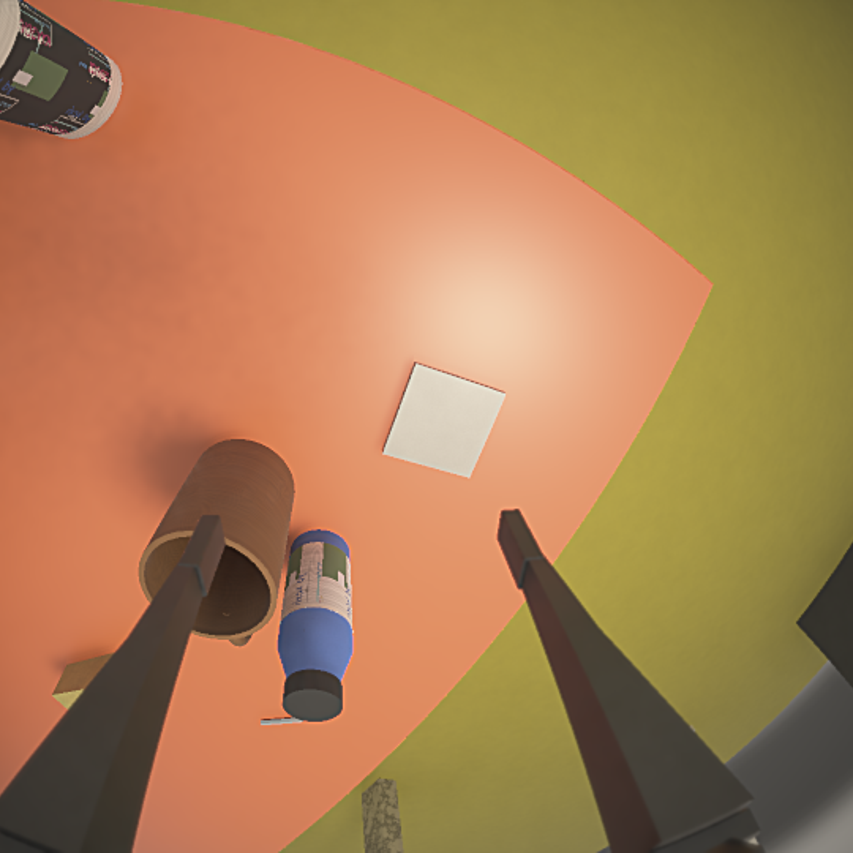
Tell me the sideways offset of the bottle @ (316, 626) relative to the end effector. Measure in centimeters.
2.4 cm to the left

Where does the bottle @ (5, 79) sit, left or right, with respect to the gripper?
Left

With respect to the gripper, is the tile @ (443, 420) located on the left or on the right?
Right

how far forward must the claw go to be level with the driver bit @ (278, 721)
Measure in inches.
Roughly 5.7 in

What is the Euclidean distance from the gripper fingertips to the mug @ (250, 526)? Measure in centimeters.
Roughly 10.1 cm

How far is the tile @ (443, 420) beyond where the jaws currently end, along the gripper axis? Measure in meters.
Roughly 0.154 m

